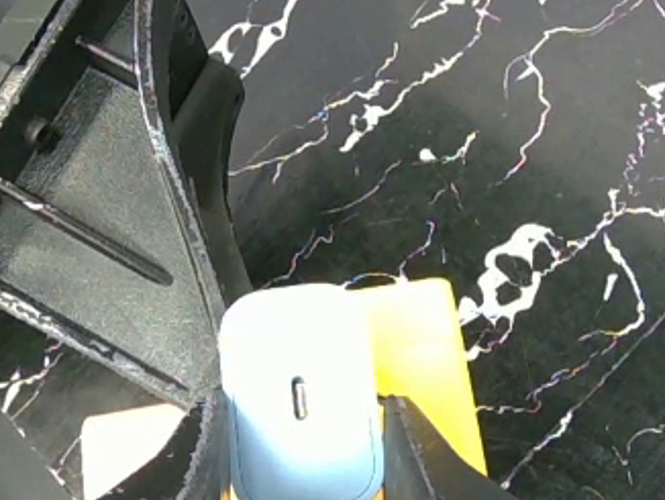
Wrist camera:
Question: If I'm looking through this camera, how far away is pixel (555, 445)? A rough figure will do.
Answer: 28 cm.

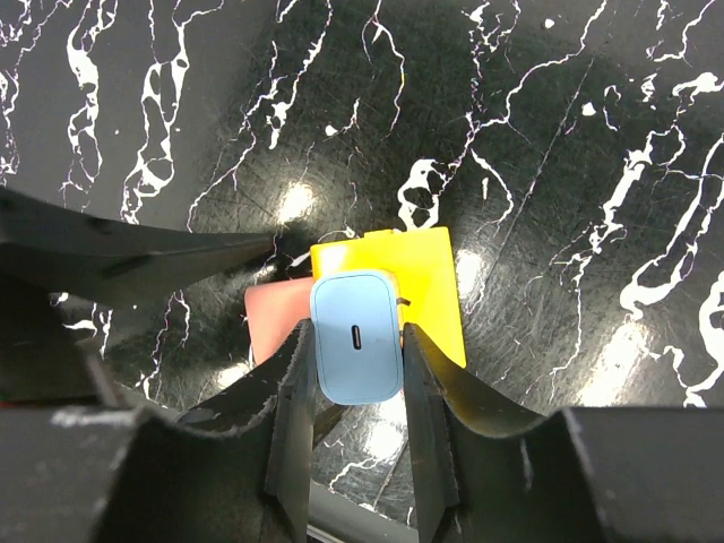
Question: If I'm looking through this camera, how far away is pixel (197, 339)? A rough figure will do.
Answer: 27 cm.

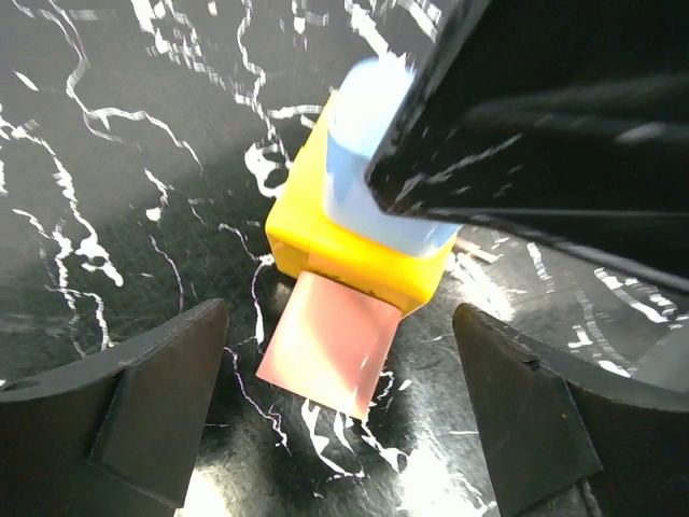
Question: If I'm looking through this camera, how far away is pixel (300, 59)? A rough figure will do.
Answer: 23 cm.

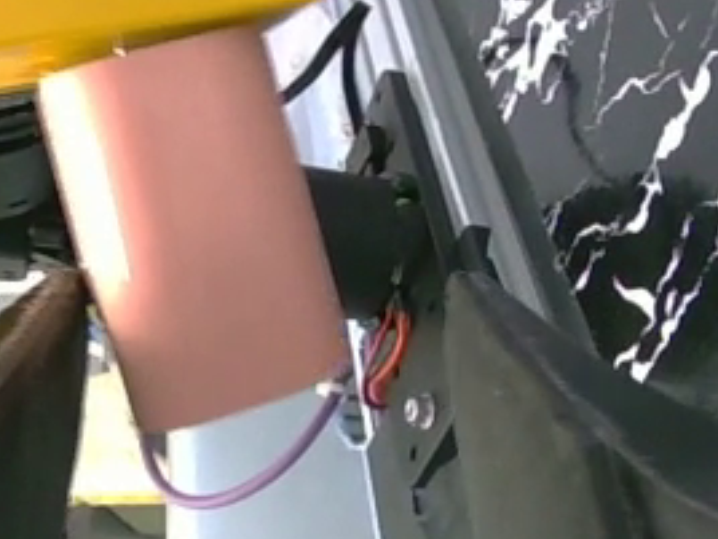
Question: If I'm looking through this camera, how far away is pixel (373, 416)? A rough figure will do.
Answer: 48 cm.

